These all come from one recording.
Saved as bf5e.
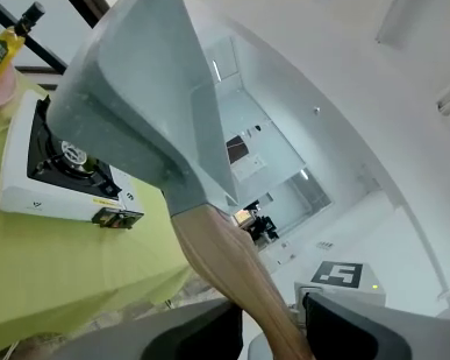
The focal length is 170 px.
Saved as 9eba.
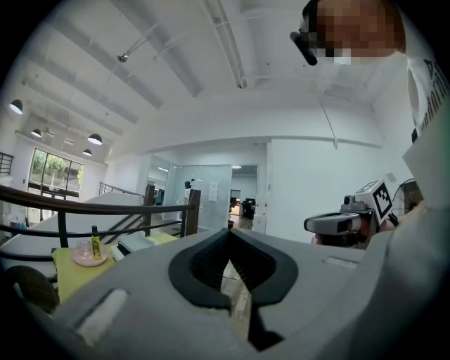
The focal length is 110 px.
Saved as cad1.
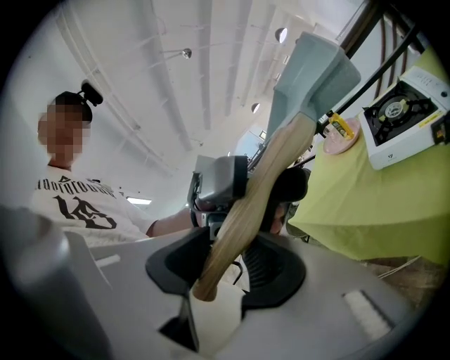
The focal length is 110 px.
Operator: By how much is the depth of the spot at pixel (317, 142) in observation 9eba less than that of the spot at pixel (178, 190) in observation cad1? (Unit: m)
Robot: 3.2m
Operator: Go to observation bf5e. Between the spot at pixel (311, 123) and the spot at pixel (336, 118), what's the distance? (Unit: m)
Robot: 2.1m
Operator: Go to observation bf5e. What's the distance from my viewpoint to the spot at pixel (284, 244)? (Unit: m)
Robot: 2.2m
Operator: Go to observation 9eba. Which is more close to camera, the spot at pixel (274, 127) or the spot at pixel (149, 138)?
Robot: The spot at pixel (274, 127)
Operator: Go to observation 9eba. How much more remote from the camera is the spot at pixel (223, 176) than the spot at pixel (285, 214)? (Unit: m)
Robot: 2.5m
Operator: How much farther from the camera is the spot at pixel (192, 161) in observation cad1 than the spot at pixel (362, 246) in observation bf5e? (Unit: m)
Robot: 3.7m
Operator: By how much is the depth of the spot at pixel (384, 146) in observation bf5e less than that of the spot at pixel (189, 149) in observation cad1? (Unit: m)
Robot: 3.6m
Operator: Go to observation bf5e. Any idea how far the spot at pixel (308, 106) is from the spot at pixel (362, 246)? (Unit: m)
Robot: 2.8m
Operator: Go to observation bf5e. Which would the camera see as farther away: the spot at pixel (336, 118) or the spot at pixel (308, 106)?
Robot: The spot at pixel (308, 106)
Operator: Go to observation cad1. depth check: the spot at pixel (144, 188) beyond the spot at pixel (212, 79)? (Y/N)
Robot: Y
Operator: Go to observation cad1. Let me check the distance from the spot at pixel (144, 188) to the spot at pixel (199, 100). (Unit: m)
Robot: 3.9m
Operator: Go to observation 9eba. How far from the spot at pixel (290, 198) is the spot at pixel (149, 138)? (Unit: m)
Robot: 3.6m
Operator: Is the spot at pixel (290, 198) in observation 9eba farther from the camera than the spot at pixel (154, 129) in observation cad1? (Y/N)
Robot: N
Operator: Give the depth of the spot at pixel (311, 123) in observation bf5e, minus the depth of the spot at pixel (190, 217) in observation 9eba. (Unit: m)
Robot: 1.7m
